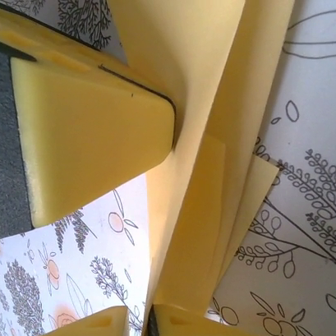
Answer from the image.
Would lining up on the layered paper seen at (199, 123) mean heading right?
yes

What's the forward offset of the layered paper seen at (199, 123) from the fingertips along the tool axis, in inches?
approximately 0.5 in

